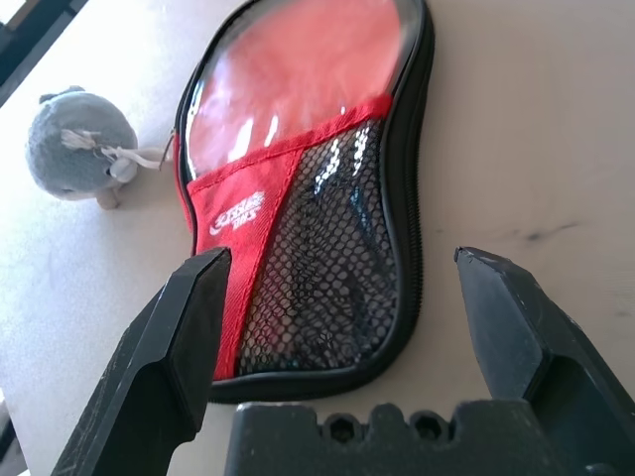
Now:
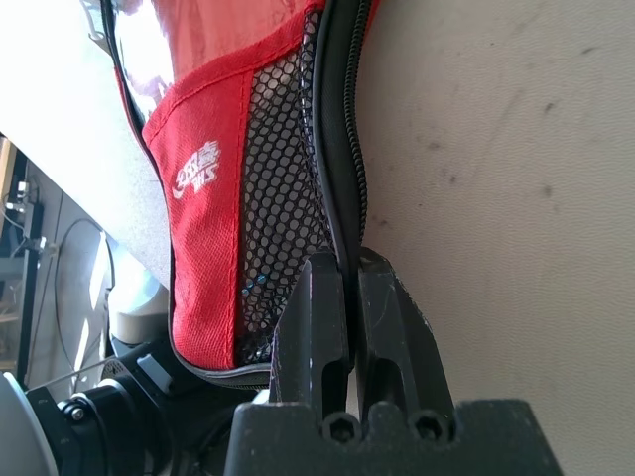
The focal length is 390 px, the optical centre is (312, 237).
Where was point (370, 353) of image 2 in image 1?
on the gripper
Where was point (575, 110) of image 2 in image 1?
out of view
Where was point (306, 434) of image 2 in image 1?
on the gripper
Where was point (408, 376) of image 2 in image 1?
on the gripper
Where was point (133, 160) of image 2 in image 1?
[54, 371]
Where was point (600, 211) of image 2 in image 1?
out of view
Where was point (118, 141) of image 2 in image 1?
[49, 340]
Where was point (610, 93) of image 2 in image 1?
out of view
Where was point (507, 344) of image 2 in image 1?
out of view
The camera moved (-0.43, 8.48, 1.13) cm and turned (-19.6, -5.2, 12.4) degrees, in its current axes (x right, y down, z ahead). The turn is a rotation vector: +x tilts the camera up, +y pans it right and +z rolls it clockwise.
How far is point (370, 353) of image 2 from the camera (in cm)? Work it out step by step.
Match in image 1: it moves with the camera, so can't triangulate
Depth ≈ 8.3 cm
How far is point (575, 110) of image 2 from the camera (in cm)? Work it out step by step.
Match in image 1: out of view, so can't triangulate
Depth ≈ 12.5 cm
